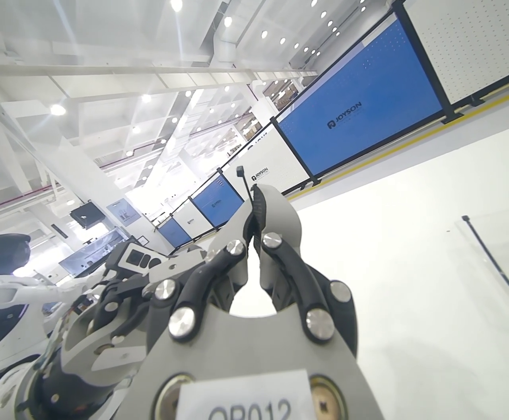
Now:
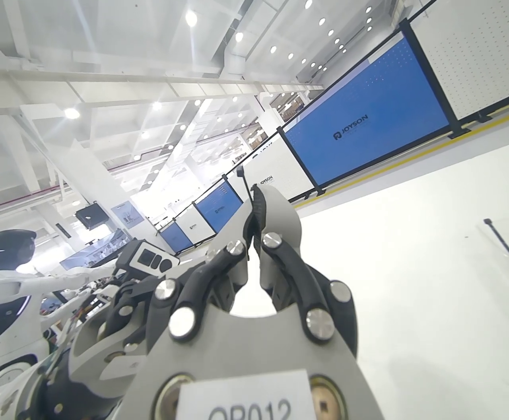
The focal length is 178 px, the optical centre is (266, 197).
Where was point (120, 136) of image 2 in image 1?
[109, 131]
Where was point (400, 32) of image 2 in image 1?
[393, 14]
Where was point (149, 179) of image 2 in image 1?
[143, 175]
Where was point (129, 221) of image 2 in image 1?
[126, 219]
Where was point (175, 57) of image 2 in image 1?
[161, 46]
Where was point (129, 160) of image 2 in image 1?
[121, 157]
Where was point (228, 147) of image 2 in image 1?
[223, 139]
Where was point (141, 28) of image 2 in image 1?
[124, 16]
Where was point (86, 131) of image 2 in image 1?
[74, 127]
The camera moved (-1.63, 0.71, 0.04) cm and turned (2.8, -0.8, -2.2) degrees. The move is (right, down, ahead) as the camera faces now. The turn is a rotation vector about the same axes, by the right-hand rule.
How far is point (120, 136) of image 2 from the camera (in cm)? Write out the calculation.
In image 1: (109, 131)
Lens distortion: small
Without the rotation = (109, 131) rotated by (-2.8, 0.8, 2.2) degrees = (118, 136)
Disparity in x = 118 - 120 = -2 px, too small to triangulate
Depth: about 378.1 cm
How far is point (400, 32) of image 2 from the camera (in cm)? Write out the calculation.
In image 1: (393, 14)
Lens distortion: small
Without the rotation = (393, 14) rotated by (-2.8, 0.8, 2.2) degrees = (397, 34)
Disparity in x = 397 - 400 = -3 px, too small to triangulate
Depth: about 136.5 cm
